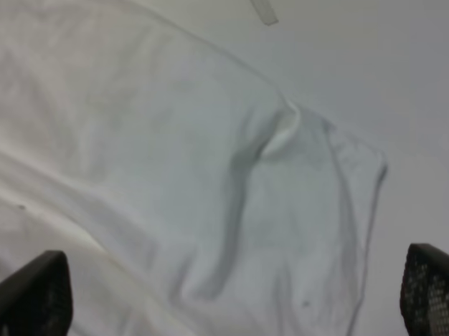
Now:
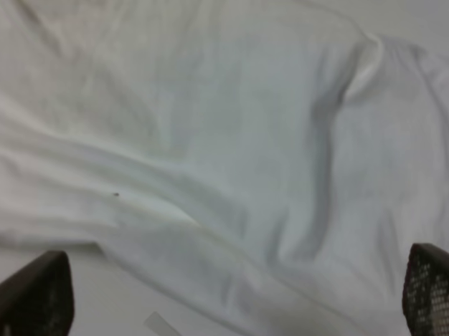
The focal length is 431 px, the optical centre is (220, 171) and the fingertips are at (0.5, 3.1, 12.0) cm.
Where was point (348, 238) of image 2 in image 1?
[247, 284]
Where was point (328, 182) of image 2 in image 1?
[236, 228]
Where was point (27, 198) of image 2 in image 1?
out of view
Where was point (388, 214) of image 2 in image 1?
[286, 266]
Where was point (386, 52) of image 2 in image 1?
[302, 121]
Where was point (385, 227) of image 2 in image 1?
[282, 278]
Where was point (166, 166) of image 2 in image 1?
[80, 187]
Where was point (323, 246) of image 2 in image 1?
[224, 289]
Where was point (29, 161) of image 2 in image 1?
out of view
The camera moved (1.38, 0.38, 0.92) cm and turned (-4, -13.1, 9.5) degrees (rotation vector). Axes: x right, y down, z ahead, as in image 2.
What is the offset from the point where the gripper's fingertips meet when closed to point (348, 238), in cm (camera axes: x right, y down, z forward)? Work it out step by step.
In image 1: (247, 284)
Lens distortion: small, but the shift is too small to rely on once the turn is undone
Estimated depth: about 28.4 cm
Right of the camera = (x - centre x) * depth / focal length = (348 - 220) * 28.4 / 431 = 8.4 cm
Down from the camera = (y - centre y) * depth / focal length = (238 - 171) * 28.4 / 431 = 4.4 cm
Offset = (right, down, depth) - fingertips = (8.4, 4.4, 28.4) - (0.5, 3.1, 12.0) = (7.9, 1.3, 16.4) cm
Between the fingers? no
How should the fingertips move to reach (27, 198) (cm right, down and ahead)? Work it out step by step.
In image 1: out of view, so can't triangulate
Estimated depth: about 28.9 cm
Right of the camera = (x - centre x) * depth / focal length = (27 - 220) * 28.9 / 431 = -12.9 cm
Down from the camera = (y - centre y) * depth / focal length = (198 - 171) * 28.9 / 431 = 1.8 cm
Offset = (right, down, depth) - fingertips = (-12.9, 1.8, 28.9) - (0.5, 3.1, 12.0) = (-13.4, -1.3, 16.9) cm
Between the fingers? no
